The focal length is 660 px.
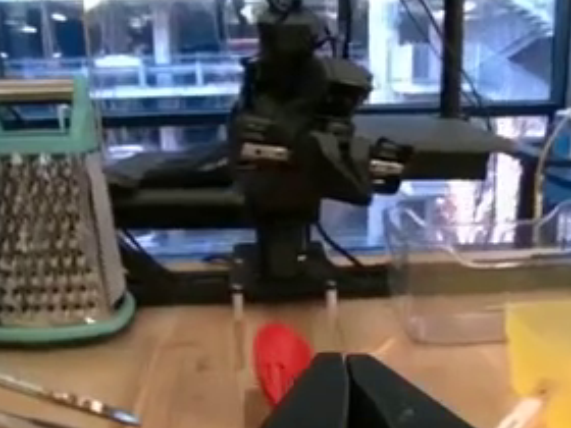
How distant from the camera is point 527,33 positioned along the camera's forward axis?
363.2 cm

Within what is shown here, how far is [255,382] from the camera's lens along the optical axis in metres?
0.564

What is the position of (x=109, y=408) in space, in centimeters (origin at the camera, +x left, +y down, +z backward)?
(14.0, 15.4, -51.6)

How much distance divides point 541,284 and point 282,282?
28.0cm

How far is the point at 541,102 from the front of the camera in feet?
12.099

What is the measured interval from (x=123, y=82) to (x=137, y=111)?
0.556 ft

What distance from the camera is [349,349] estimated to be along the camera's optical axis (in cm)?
62.7

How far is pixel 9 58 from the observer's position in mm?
3688

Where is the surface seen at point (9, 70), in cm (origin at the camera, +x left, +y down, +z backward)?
(151.5, -78.4, -369.7)

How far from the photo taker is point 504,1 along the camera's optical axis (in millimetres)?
3607

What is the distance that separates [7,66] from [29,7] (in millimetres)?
340

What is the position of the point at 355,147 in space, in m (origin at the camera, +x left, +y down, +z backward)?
(-0.064, -0.059, -0.607)

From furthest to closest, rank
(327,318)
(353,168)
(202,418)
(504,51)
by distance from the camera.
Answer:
(504,51)
(327,318)
(353,168)
(202,418)

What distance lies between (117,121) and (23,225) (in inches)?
127.25

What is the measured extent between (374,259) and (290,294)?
16.7cm

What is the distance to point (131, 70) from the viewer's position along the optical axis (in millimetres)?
3695

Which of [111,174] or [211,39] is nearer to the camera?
[111,174]

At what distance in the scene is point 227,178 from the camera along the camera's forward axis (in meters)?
1.145

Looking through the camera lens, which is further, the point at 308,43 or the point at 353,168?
the point at 308,43

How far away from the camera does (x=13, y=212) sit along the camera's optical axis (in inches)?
24.49

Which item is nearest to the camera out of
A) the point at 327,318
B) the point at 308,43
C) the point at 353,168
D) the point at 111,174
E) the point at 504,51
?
the point at 353,168

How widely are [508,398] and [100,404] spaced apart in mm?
329

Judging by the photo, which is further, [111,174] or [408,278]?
[111,174]
